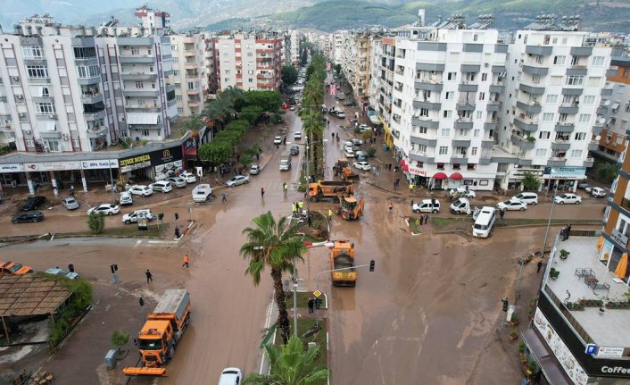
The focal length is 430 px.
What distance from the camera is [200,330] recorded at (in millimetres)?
31594

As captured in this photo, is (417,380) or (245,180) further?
(245,180)

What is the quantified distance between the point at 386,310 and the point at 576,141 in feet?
134

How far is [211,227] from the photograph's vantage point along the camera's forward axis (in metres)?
49.2

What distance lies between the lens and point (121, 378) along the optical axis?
88.7 ft

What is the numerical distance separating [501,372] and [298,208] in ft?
96.3

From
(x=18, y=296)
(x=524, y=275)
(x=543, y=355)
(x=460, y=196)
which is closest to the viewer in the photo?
(x=543, y=355)

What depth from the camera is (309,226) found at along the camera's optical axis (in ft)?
158

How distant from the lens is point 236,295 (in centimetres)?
3600

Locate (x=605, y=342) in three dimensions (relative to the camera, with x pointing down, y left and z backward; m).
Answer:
(7.80, -15.12, -22.28)

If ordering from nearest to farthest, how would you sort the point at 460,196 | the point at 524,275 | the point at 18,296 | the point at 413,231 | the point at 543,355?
the point at 543,355, the point at 18,296, the point at 524,275, the point at 413,231, the point at 460,196

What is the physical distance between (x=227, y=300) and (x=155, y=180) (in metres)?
33.9

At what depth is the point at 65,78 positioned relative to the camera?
2216 inches

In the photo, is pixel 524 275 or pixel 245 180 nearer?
pixel 524 275

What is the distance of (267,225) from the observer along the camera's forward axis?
26.2 m

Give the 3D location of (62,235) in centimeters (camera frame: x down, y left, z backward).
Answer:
(472, 2775, -4712)

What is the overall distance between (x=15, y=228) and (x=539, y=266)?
55927 millimetres

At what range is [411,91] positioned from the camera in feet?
191

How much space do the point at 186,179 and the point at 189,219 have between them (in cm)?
1289

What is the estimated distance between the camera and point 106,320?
33.1 m

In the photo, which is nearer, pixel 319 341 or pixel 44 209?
pixel 319 341

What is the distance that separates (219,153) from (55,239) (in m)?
24.7

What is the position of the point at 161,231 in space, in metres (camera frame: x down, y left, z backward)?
(4.38, 17.06, -47.72)
